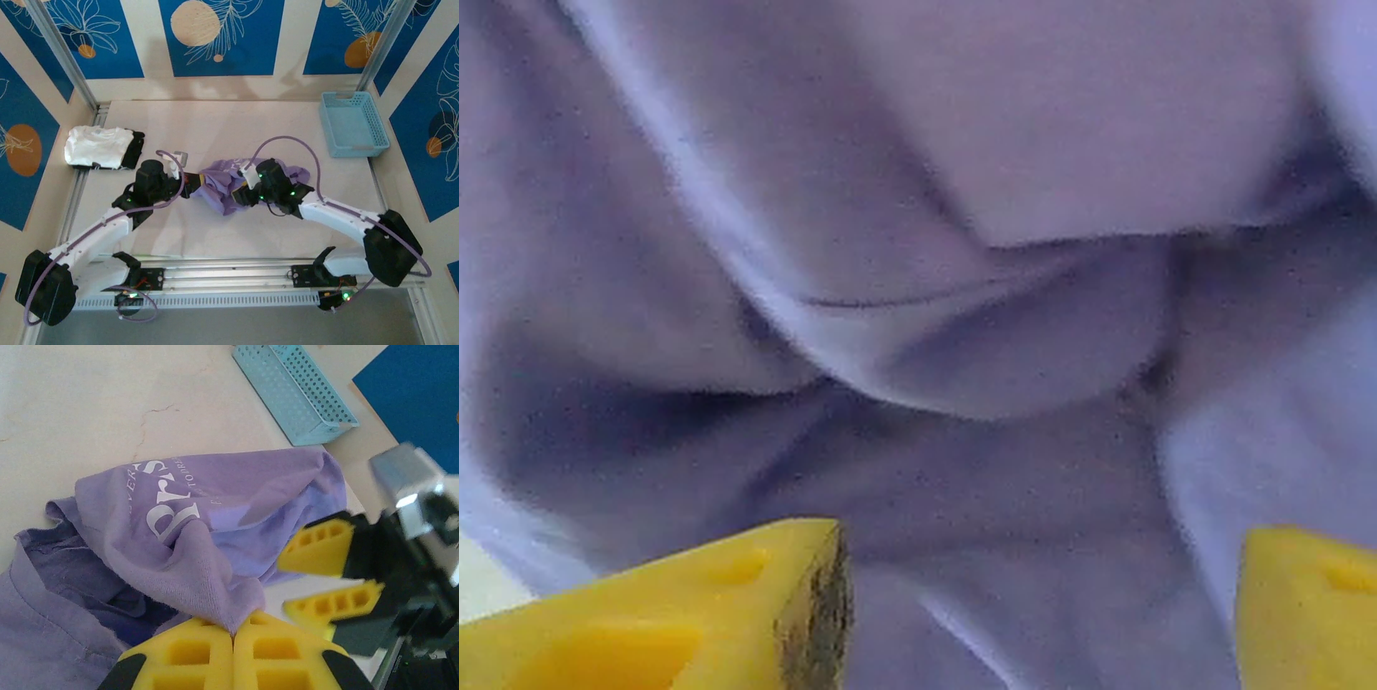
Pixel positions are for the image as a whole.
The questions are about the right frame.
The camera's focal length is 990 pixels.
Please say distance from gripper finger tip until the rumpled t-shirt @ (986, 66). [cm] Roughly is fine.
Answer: 5
